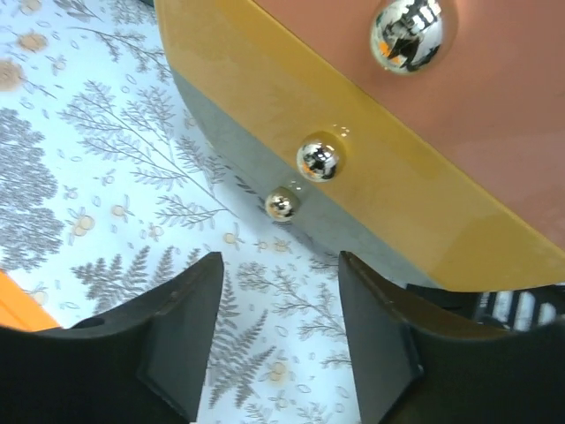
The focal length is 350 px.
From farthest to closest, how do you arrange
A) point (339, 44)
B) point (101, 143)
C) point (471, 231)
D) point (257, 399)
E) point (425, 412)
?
point (101, 143)
point (257, 399)
point (471, 231)
point (339, 44)
point (425, 412)

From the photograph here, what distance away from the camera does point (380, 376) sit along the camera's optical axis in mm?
88

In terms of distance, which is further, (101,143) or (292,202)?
(101,143)

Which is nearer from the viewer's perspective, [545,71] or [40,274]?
[545,71]

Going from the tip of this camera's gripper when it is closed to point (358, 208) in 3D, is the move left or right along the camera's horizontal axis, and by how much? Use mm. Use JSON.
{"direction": "right", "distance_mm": 42}

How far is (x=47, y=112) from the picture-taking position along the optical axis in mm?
274

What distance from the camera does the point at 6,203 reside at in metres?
0.250

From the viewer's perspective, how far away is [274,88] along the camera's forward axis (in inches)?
5.95

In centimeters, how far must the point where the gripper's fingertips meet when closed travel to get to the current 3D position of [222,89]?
9.4

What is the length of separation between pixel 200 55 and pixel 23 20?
0.234m

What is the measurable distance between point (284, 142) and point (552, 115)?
0.113 meters

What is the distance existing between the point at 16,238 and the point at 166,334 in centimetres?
23.4

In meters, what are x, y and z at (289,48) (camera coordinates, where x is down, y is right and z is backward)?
(-0.062, 0.002, -0.129)

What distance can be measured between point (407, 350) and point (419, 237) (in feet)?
0.367

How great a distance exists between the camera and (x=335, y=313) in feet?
0.922

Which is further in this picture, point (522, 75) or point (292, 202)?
point (292, 202)

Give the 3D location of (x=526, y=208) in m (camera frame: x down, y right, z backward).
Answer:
(-0.002, 0.085, -0.119)

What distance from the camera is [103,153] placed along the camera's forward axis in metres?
0.275

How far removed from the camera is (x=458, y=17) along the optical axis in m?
0.087

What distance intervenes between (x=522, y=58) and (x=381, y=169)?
0.223ft

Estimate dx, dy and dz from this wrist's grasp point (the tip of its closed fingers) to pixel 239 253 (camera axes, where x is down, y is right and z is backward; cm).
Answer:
(1.1, -3.3, -12.8)

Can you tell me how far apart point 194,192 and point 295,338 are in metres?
0.141

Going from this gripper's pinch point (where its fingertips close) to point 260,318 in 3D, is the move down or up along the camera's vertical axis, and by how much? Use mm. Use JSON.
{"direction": "down", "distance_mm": 60}

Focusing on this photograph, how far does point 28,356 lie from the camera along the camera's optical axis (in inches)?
1.64

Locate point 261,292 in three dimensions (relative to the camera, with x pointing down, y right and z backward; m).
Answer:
(0.060, -0.017, -0.273)

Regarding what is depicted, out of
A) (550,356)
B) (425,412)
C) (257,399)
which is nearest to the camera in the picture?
(550,356)

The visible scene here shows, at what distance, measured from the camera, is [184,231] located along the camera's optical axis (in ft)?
0.895
